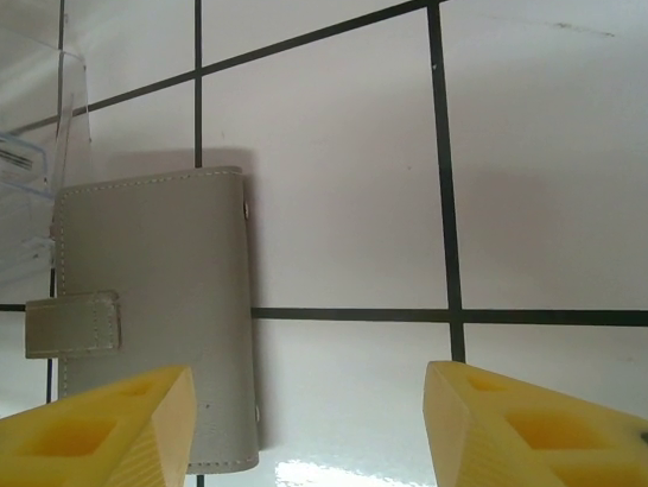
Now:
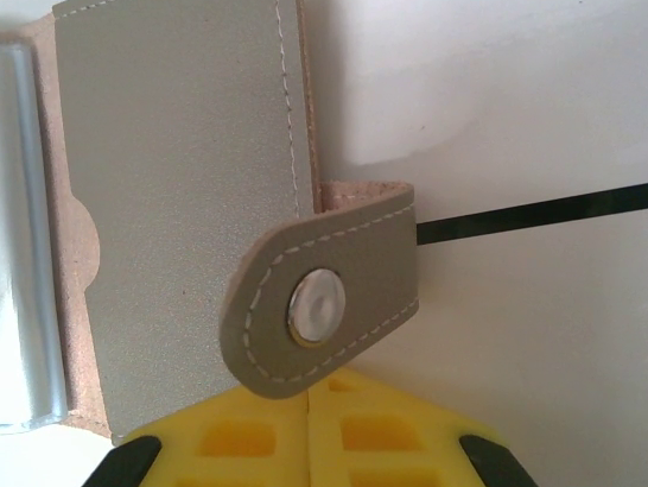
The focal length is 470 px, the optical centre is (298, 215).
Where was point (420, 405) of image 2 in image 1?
on the gripper
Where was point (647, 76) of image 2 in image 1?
out of view
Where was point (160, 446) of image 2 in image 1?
on the gripper
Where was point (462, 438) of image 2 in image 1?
on the gripper
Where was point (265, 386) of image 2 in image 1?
on the gripper
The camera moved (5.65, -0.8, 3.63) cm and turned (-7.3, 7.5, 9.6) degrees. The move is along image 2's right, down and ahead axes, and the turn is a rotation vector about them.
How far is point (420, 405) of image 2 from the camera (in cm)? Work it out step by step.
Same point in image 1: it moves with the camera, so can't triangulate
Depth by eye ≈ 7.1 cm
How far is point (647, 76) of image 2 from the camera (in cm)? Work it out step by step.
Same point in image 1: out of view, so can't triangulate
Depth by eye ≈ 7.1 cm
